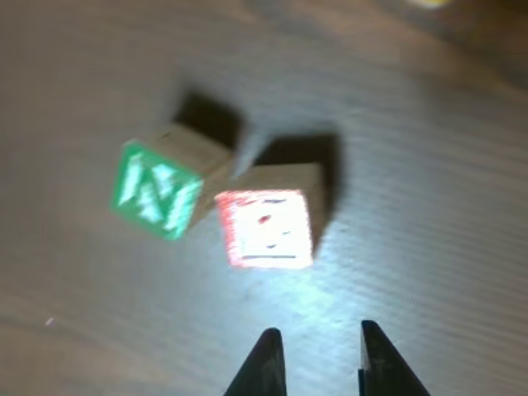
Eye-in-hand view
Q: Looking at the picture, what's the actual width of the cube located at (x=173, y=169)? [centimeters]
A: 3.6 centimeters
Q: How far does the cube located at (x=173, y=169) lie from the point of view of this shot? [centimeters]
A: 15.1 centimeters
